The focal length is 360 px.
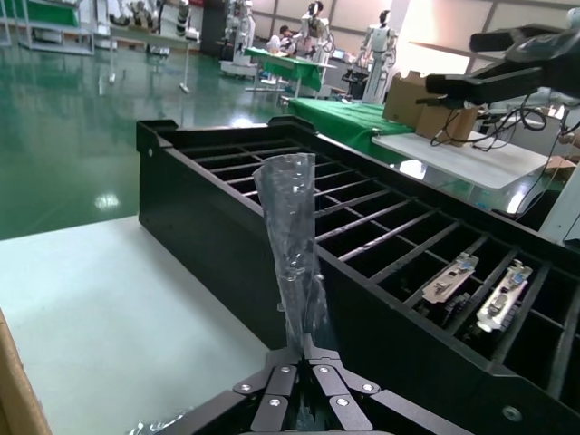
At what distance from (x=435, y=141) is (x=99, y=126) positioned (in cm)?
292.9

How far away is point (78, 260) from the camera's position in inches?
18.23

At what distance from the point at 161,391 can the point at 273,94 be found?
5.989 m

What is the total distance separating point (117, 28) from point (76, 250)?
4.581m

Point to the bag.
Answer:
[294,246]

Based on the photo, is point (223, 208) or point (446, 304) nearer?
point (446, 304)

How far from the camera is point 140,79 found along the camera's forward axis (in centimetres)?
508.2

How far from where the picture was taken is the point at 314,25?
17.283 feet

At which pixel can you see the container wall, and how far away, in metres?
(227, 236), 0.405 metres

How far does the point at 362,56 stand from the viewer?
5270 mm

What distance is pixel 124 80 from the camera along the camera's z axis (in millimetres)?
4849

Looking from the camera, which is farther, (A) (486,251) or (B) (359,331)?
(A) (486,251)

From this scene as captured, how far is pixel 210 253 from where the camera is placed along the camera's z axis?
438 millimetres

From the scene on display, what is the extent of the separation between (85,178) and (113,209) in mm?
477

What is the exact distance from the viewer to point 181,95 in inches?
186.34

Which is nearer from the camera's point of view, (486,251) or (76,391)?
(76,391)

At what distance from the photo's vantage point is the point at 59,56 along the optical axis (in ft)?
17.399

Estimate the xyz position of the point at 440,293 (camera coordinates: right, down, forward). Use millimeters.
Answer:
(145, 73, 335)

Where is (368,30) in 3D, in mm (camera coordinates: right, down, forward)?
(1147, -2631, 5010)
